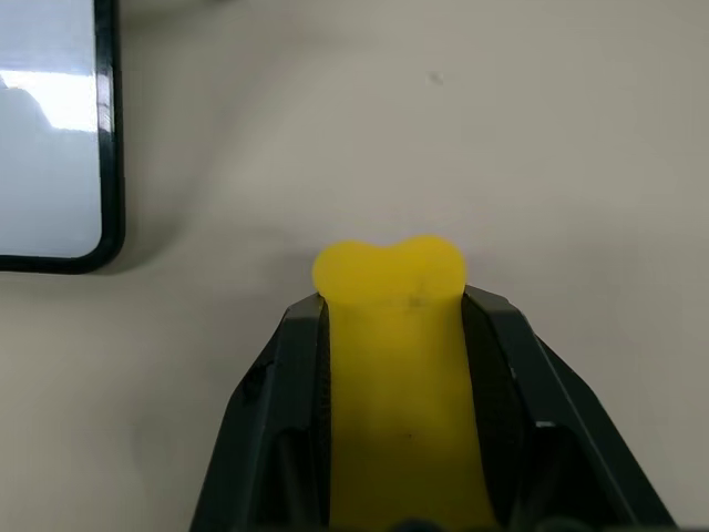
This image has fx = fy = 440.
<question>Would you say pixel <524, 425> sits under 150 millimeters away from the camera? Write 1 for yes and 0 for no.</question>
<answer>1</answer>
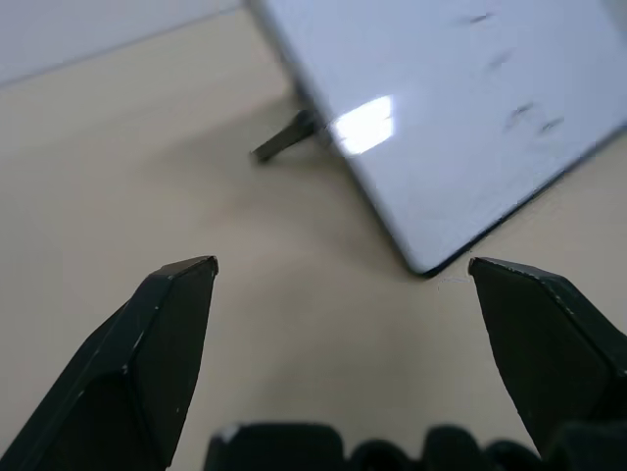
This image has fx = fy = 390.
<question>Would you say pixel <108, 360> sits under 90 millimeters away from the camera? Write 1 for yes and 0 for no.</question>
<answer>1</answer>
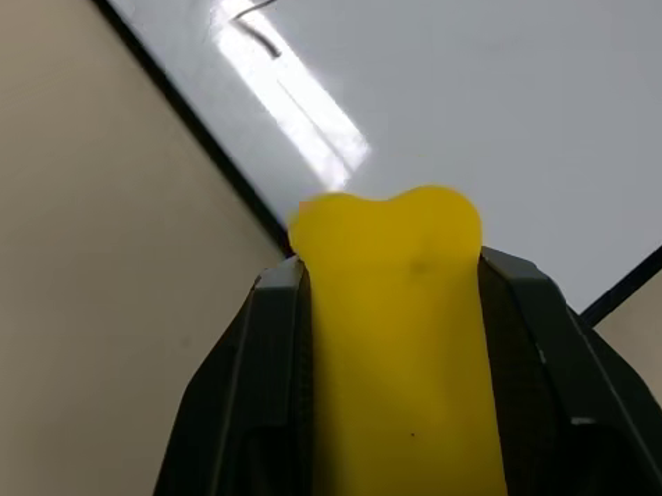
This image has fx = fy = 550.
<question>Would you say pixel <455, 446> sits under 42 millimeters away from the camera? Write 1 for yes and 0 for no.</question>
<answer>0</answer>
